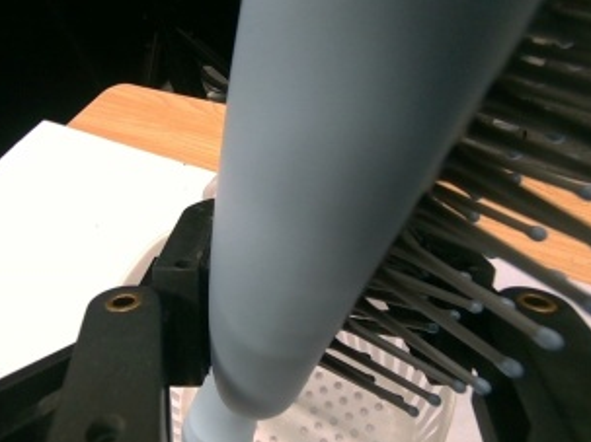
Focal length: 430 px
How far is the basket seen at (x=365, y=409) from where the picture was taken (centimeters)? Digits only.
22.2
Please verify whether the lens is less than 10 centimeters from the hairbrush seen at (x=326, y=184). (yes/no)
yes
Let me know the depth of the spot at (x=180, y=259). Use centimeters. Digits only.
8.0
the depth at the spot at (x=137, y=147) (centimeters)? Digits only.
41.2
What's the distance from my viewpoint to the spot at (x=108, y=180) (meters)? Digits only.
0.362
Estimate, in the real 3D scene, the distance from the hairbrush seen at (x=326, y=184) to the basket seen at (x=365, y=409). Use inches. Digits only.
8.1
